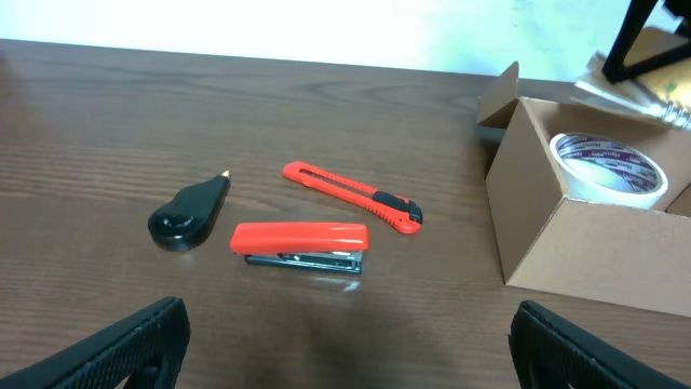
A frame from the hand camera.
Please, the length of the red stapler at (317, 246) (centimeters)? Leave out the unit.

9.9

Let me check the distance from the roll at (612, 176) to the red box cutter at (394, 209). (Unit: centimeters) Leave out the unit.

17.9

